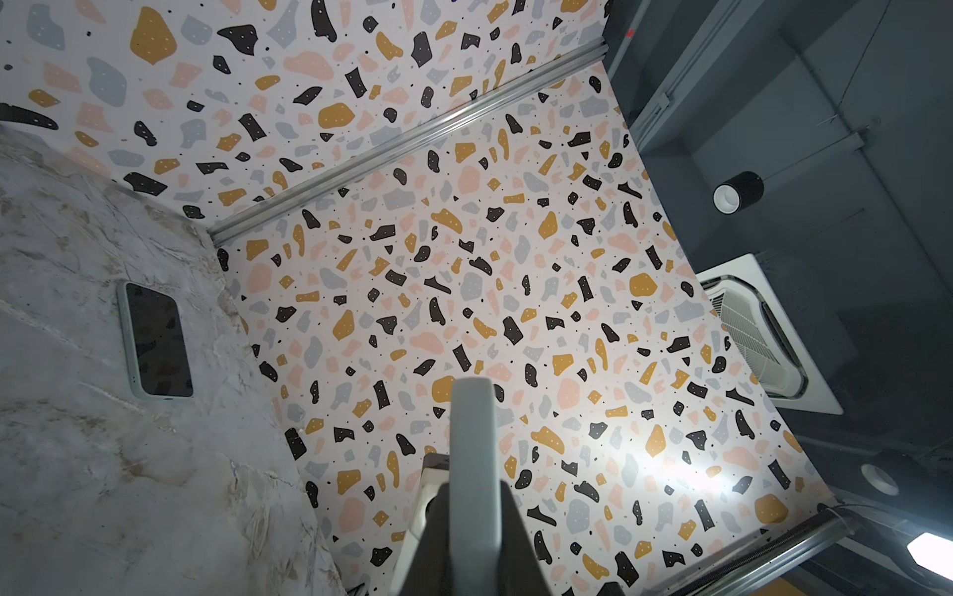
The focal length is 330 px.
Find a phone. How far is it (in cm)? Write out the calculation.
Position in the image: (157, 356)
Edges: (146, 287), (164, 399)
Apparent size = sqrt((164 - 146)**2 + (399 - 287)**2) = 113 px
Physical size ~ 14.8 cm
Depth = focal length * physical size / apparent size = 330 * 14.8 / 113 = 43.2 cm
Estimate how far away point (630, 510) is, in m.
0.70
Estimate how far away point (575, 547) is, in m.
0.68
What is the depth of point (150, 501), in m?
0.35
